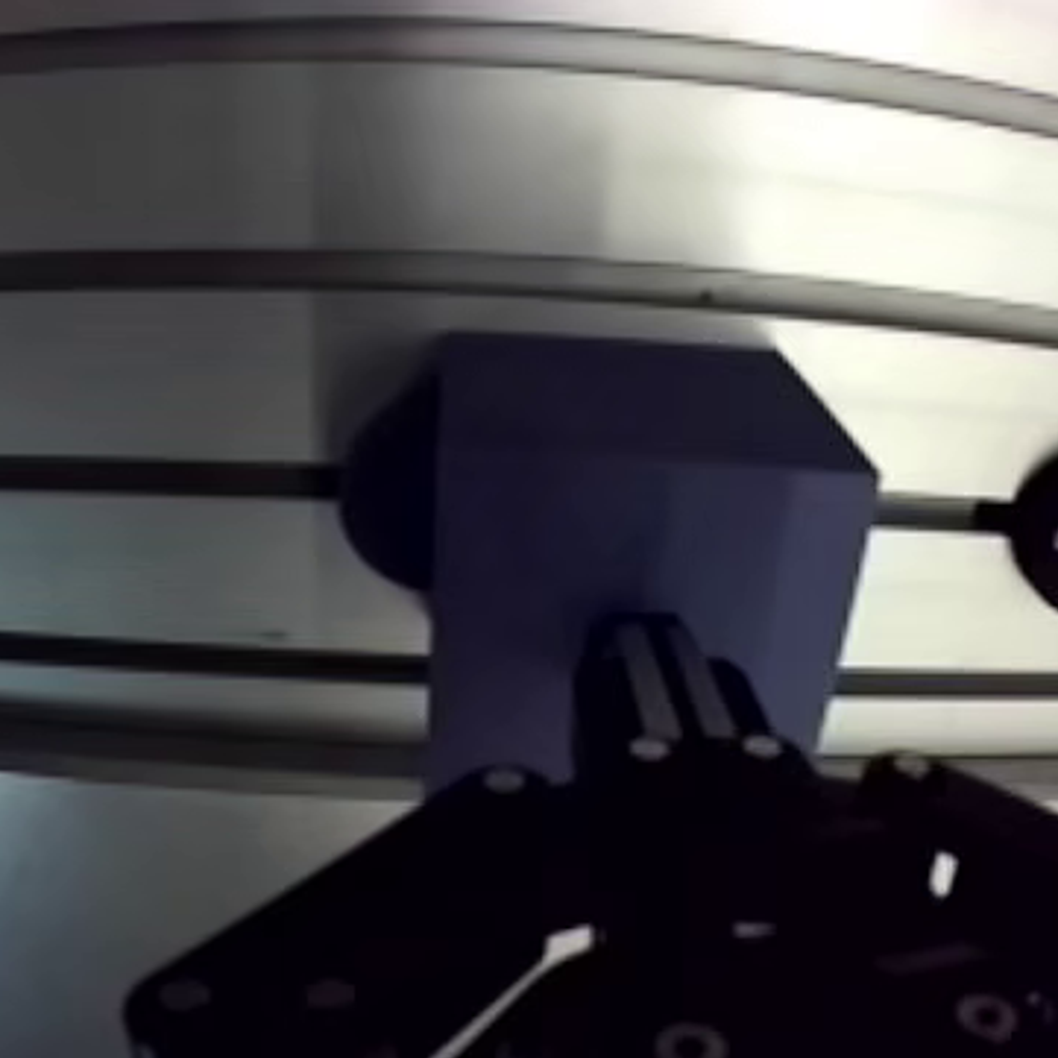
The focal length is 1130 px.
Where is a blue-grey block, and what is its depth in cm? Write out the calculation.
Position in the image: (655, 485)
Edge pixels: (438, 559), (857, 565)
Span in the image = √((857 - 438)² + (565 - 559)²) = 419 px
Physical span ≈ 7.2 cm
Distance from the camera = focal length × physical span / span in the image = 1130 × 7.2 / 419 = 19.4 cm
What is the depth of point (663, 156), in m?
0.221
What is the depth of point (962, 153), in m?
0.217
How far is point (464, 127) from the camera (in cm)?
21.9
